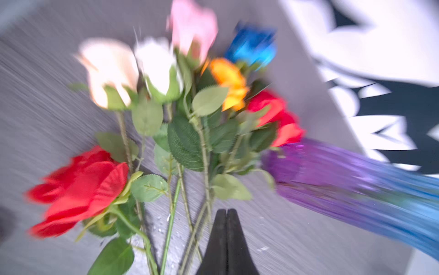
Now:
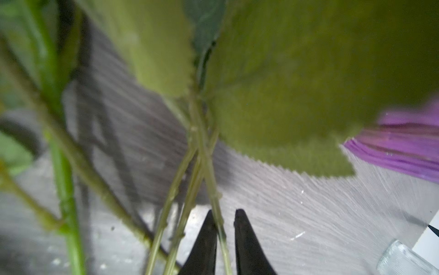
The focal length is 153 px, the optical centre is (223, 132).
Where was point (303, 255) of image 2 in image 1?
[270, 267]
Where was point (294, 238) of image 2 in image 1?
[261, 249]
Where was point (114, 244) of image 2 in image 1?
[178, 227]
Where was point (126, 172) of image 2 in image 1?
[188, 197]
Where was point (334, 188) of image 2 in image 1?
[283, 219]
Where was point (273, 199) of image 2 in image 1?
[245, 219]
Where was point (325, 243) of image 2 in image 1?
[286, 262]
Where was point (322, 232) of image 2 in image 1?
[281, 252]
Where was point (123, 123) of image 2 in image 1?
[190, 180]
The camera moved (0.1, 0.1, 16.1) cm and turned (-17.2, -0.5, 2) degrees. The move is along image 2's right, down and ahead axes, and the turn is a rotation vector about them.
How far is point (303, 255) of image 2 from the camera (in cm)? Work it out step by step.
In image 1: (270, 267)
Lens distortion: small, but non-square pixels can throw off triangulation
Estimated depth ≈ 18.3 cm
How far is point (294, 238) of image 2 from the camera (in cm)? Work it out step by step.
In image 1: (261, 249)
Lens distortion: small, but non-square pixels can throw off triangulation
Estimated depth ≈ 16.2 cm
